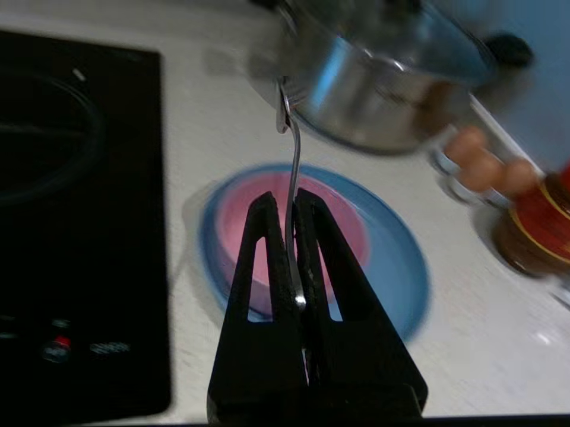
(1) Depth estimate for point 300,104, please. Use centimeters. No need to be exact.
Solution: Maybe 50 centimeters.
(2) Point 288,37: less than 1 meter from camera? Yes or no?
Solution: yes
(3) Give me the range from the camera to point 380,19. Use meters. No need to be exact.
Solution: About 0.54 meters.
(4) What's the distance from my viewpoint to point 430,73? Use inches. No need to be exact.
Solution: It's 16 inches away.
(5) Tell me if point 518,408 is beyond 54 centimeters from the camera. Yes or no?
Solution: no
